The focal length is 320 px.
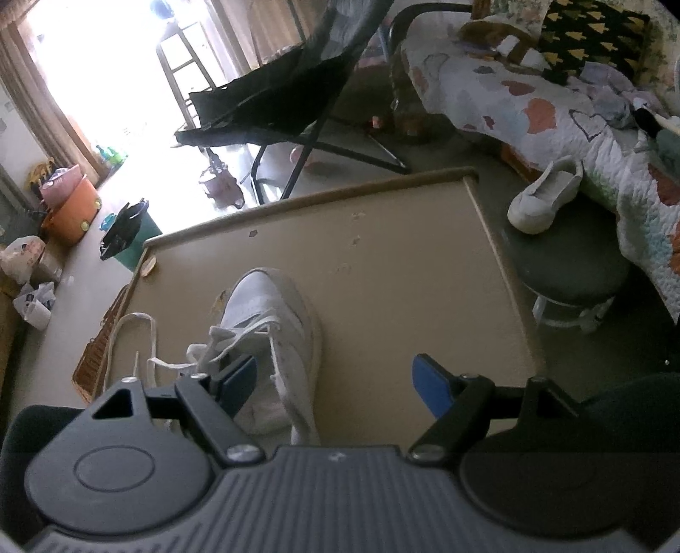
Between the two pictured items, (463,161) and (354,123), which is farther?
(354,123)

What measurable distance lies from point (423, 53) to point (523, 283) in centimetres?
89.2

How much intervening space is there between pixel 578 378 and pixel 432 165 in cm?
88.2

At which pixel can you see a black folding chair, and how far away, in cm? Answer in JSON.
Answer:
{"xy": [280, 106], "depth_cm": 77.3}

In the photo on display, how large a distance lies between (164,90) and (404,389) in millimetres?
3635

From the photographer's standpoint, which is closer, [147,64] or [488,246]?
[488,246]

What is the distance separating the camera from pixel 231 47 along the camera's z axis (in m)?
1.15

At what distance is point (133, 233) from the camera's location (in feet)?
3.12

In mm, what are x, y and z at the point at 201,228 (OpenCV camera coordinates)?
(-191, -81, 415)

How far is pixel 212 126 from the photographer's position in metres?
0.73

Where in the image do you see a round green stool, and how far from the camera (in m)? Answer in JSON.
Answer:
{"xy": [569, 263], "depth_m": 0.454}

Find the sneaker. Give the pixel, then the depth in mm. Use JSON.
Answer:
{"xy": [272, 340], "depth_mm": 198}

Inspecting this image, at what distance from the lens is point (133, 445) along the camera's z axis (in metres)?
0.05

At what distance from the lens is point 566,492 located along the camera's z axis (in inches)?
1.33

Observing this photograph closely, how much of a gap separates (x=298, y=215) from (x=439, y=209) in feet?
0.54

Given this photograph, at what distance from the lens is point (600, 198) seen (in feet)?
1.52

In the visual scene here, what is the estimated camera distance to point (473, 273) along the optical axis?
268 mm

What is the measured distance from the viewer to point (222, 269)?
360 mm

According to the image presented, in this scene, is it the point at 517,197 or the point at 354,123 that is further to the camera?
the point at 354,123

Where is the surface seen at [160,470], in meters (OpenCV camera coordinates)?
(-0.032, 0.033, 0.044)

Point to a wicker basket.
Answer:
[97, 353]
